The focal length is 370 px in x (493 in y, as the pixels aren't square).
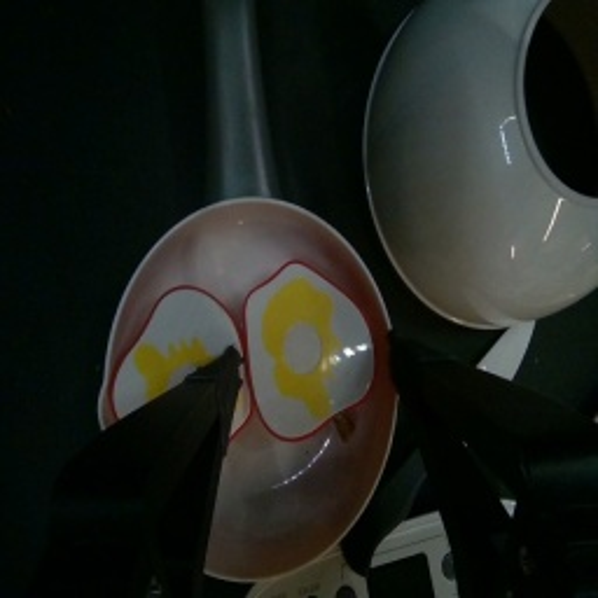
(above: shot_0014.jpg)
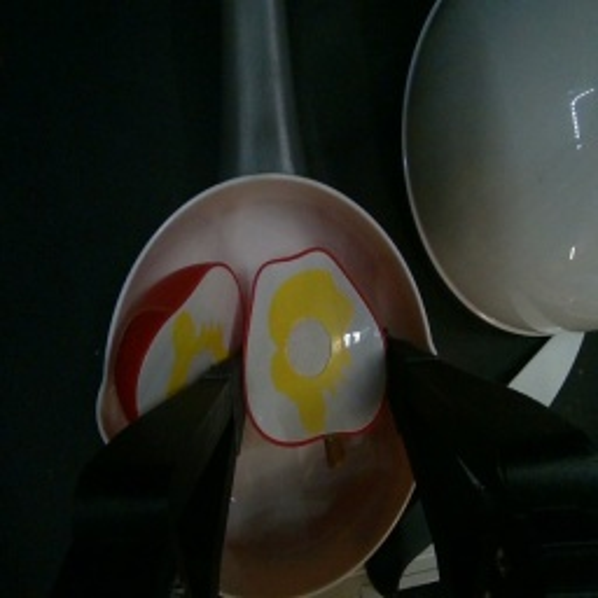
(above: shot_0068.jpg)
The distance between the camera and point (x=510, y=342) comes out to 15.6 cm.
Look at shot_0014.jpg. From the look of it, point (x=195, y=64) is 16.7 cm from the camera.
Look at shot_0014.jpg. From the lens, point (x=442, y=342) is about 17.2 cm away.
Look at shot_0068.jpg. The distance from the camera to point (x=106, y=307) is 15.0 cm.
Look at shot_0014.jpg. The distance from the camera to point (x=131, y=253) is 16.6 cm.
